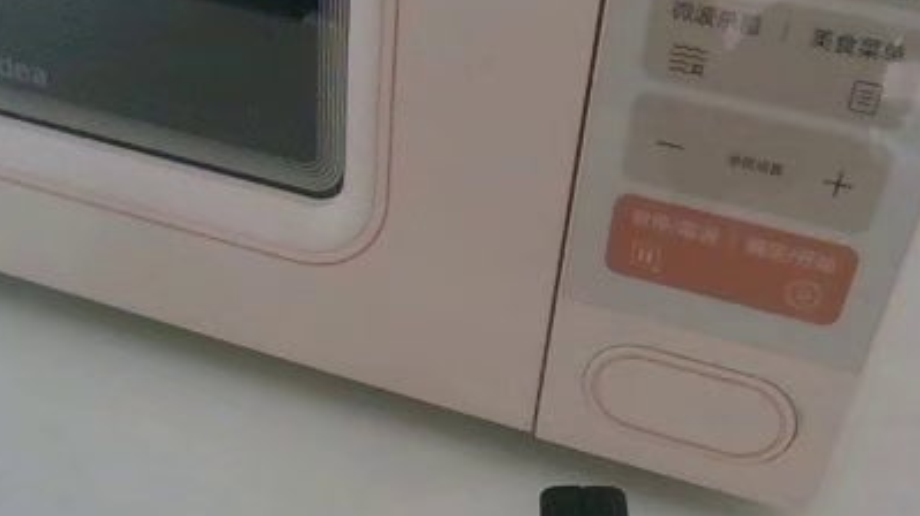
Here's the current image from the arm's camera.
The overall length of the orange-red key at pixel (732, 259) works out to 0.059 meters.
